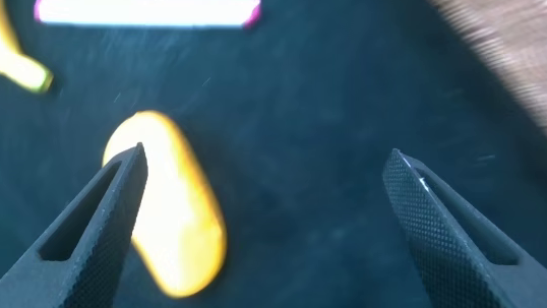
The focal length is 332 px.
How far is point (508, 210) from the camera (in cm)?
20.9
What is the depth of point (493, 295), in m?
0.071
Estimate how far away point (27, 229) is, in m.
0.261
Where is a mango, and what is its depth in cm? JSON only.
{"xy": [172, 212], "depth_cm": 20.0}
